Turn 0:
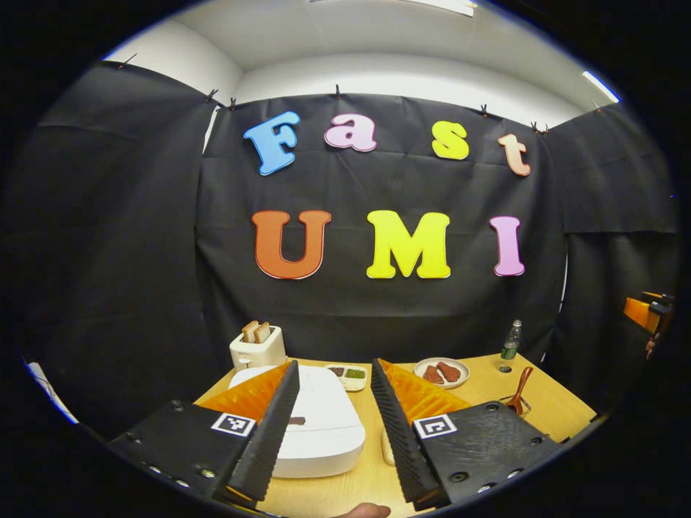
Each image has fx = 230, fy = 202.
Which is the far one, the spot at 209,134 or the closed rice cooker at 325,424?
the spot at 209,134
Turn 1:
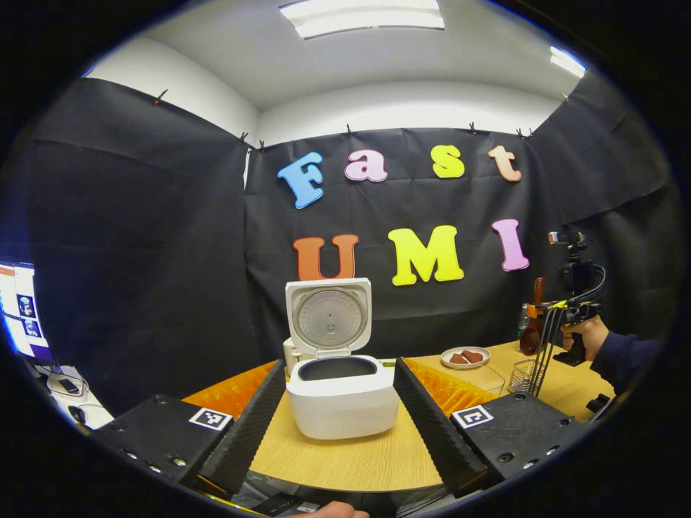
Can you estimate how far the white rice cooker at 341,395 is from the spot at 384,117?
1963 millimetres
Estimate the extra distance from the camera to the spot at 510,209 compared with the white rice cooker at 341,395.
618 millimetres
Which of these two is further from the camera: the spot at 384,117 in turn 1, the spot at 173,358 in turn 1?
the spot at 384,117 in turn 1
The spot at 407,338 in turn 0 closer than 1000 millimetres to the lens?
yes
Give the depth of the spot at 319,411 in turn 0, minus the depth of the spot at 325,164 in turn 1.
-857 millimetres
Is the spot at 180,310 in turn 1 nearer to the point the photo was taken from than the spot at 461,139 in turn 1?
yes
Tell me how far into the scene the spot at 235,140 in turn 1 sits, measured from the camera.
1014 millimetres
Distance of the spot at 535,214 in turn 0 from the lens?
787 millimetres
